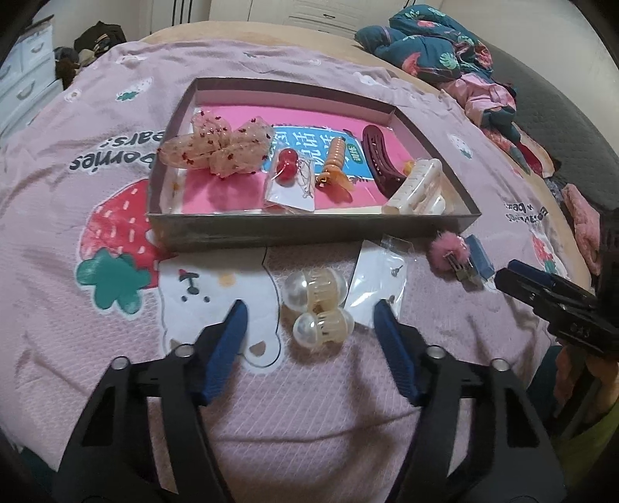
Tell me how far it is between the dark red clip seen at (377, 159) and the sheer bow seen at (217, 147). Use metres. Leave out the unit.
0.173
Compare the depth of the sheer bow seen at (217, 147) and the orange spiral clip seen at (335, 163); which is closer to the camera?
sheer bow
What distance separates the dark red clip seen at (377, 159) from the camera in metres? Leave out the unit.
0.250
Measure the orange spiral clip seen at (335, 163) to the pink blanket seen at (310, 406), straight line. Use metres. Leave out the unit.
0.194
The spot at pixel (356, 439) from the spot at pixel (488, 183), distance in metres? Leave out the unit.
0.444
